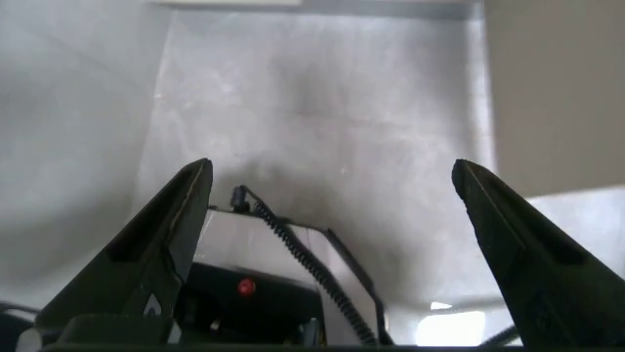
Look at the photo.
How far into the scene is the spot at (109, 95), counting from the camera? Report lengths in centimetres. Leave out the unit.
76.4
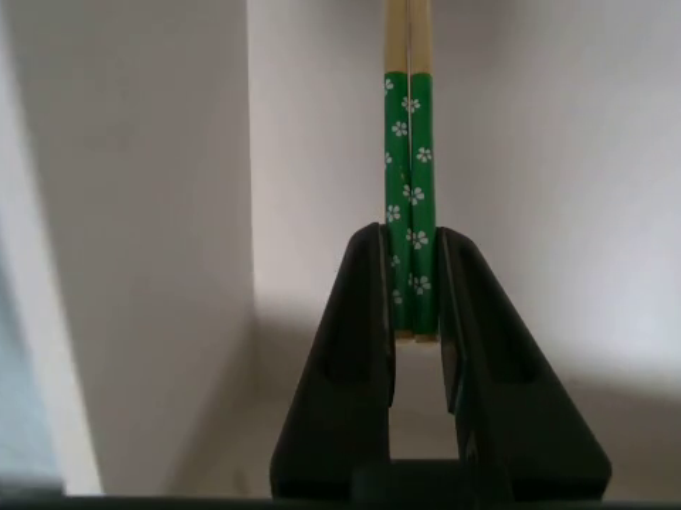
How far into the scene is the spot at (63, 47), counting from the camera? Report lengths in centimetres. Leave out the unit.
14.2
